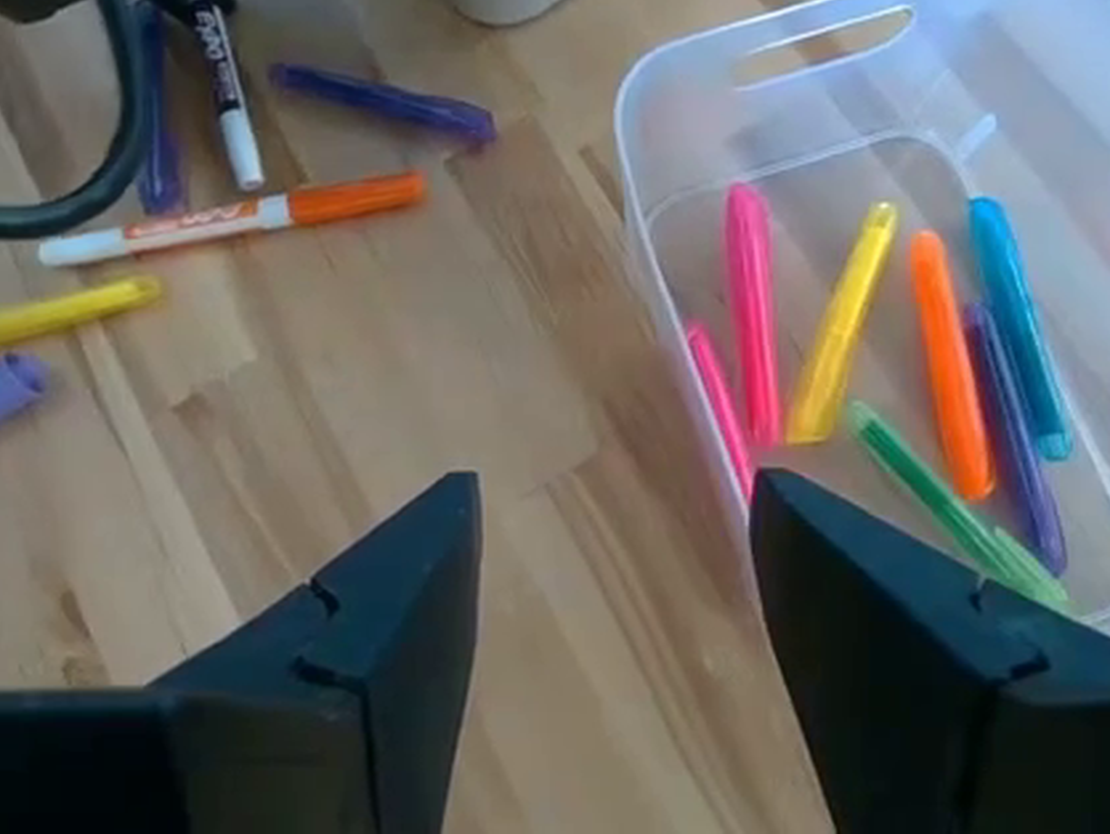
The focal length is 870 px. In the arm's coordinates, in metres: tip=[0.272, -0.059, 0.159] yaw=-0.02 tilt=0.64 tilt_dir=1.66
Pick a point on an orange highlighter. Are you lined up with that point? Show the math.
Orange highlighter: at (933, 280)
Going straight down, the gripper lands at: (621, 560)
Error right in the picture ≈ 0.103 m
Error up in the picture ≈ 0.089 m
Picture right, in the arm's axes = (cos(yaw), sin(yaw)) = (cos(-0.02), sin(-0.02)) = (1.000, -0.020)
Picture up, in the arm's axes = (-sin(yaw), cos(yaw)) = (0.020, 1.000)
Move = error right · picture right + error up · picture up = 0.103 · (1.000, -0.020) + 0.089 · (0.020, 1.000) = (0.105, 0.087) m
New position = tip + move = (0.272, -0.059) + (0.105, 0.087) = (0.377, 0.028) m
Length of the move = √(0.105² + 0.087²) = 0.136 m
Lined up (within 0.02 m)? 0.136 ≥ 0.02, so no
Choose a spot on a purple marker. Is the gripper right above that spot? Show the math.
Purple marker: at (997, 381)
Going straight down, the gripper lands at: (621, 560)
Error right in the picture ≈ 0.121 m
Error up in the picture ≈ 0.055 m
Picture right, in the arm's axes = (cos(yaw), sin(yaw)) = (cos(-0.02), sin(-0.02)) = (1.000, -0.020)
Picture up, in the arm's axes = (-sin(yaw), cos(yaw)) = (0.020, 1.000)
Move = error right · picture right + error up · picture up = 0.121 · (1.000, -0.020) + 0.055 · (0.020, 1.000) = (0.122, 0.053) m
New position = tip + move = (0.272, -0.059) + (0.122, 0.053) = (0.394, -0.006) m
Length of the move = √(0.122² + 0.053²) = 0.133 m
Lined up (within 0.02 m)? 0.133 ≥ 0.02, so no
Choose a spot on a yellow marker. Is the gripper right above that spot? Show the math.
Yellow marker: at (821, 391)
Going straight down, the gripper lands at: (621, 560)
Error right in the picture ≈ 0.064 m
Error up in the picture ≈ 0.052 m
Picture right, in the arm's axes = (cos(yaw), sin(yaw)) = (cos(-0.02), sin(-0.02)) = (1.000, -0.020)
Picture up, in the arm's axes = (-sin(yaw), cos(yaw)) = (0.020, 1.000)
Move = error right · picture right + error up · picture up = 0.064 · (1.000, -0.020) + 0.052 · (0.020, 1.000) = (0.065, 0.051) m
New position = tip + move = (0.272, -0.059) + (0.065, 0.051) = (0.337, -0.008) m
Length of the move = √(0.065² + 0.051²) = 0.083 m
Lined up (within 0.02 m)? 0.083 ≥ 0.02, so no
